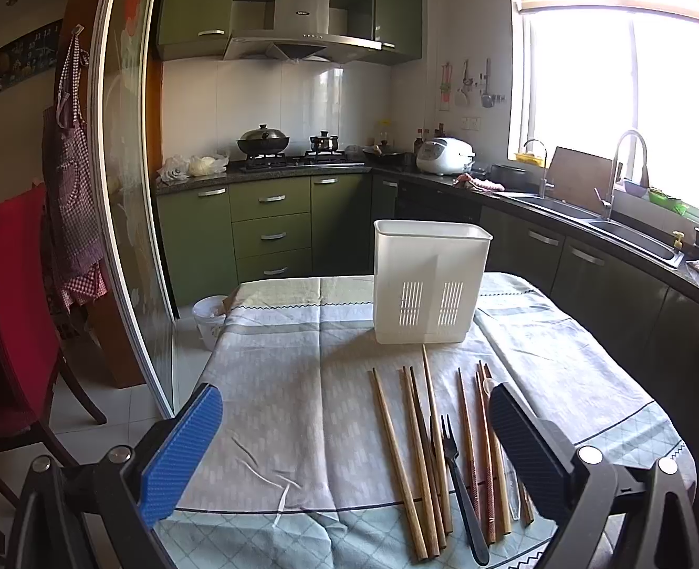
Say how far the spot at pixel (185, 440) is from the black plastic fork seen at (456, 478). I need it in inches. Approximately 10.1 inches.
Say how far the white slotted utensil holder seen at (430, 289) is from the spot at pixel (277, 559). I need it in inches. Approximately 13.4 inches.
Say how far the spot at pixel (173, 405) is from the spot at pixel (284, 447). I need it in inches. Approximately 42.4 inches.
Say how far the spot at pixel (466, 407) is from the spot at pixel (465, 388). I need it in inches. Approximately 1.4 inches.
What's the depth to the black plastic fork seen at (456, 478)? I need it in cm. 24.4 centimeters from the camera.
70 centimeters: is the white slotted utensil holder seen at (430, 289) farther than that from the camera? no
